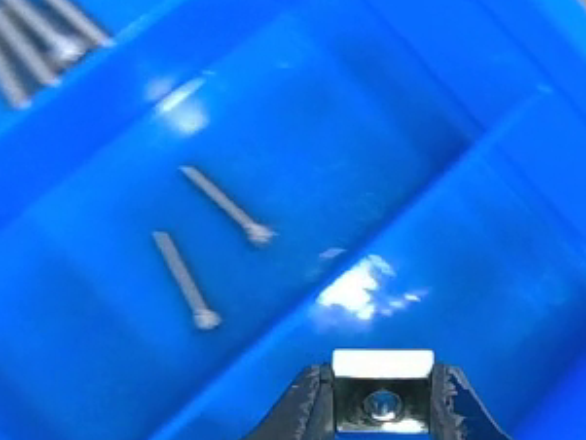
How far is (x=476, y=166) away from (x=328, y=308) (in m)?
0.07

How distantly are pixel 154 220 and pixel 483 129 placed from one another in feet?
0.38

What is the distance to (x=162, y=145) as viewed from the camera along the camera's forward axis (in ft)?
0.85

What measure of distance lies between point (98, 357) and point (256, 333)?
1.94 inches

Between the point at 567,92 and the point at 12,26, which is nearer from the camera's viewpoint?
the point at 567,92

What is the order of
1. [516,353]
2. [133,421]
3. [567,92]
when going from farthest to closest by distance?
1. [516,353]
2. [133,421]
3. [567,92]

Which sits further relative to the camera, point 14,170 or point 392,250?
point 392,250

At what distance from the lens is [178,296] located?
0.813 feet

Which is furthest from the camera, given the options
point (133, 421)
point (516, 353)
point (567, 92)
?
point (516, 353)

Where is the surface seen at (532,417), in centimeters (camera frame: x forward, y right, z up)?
(24.9, 8.2, -6.8)

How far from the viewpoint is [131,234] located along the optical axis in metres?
0.25

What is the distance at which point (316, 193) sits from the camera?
0.26 meters

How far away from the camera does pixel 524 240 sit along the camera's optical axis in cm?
26.7

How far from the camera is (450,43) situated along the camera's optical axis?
0.24 metres

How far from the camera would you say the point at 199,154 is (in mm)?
259

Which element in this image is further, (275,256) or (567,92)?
(275,256)

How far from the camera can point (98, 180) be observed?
253 mm

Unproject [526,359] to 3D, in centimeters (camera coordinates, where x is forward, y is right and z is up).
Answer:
(25.8, 8.2, -4.9)

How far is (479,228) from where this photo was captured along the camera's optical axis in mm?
266

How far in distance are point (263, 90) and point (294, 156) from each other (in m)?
0.03

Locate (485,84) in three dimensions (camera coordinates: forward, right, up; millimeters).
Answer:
(241, 62, 43)

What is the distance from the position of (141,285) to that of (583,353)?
6.08 inches
